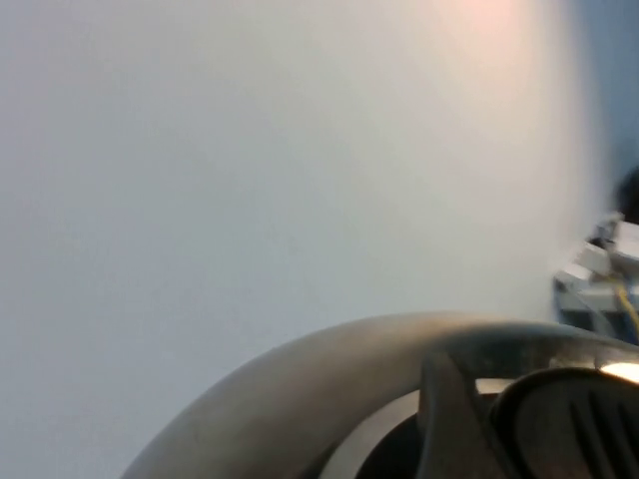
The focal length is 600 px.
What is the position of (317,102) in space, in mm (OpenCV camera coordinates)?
(1, -155, 643)

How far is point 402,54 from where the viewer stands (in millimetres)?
745

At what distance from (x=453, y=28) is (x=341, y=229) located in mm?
351

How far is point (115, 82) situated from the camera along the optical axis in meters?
0.474

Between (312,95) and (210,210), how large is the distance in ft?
0.589

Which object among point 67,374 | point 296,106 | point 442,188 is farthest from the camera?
point 442,188

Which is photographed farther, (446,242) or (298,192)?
(446,242)

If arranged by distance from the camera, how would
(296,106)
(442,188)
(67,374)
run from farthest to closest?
1. (442,188)
2. (296,106)
3. (67,374)

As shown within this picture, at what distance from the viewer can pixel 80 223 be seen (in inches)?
18.25

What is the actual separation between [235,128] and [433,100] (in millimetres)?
336

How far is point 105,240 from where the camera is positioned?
1.573ft

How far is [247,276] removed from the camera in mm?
581

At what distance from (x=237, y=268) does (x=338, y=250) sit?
14.2 centimetres

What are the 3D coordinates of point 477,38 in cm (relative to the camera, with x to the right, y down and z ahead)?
(23.1, -29.9, 86.7)

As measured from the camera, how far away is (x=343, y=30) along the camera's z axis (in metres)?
0.668

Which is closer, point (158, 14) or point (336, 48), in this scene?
point (158, 14)

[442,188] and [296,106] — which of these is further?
[442,188]

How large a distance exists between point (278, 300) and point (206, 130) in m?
0.183

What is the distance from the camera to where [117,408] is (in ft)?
1.607

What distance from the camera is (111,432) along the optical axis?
48.6cm

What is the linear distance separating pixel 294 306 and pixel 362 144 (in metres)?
0.211

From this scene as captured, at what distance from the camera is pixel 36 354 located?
0.445m

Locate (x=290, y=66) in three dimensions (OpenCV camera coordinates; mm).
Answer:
(-26, -184, 612)
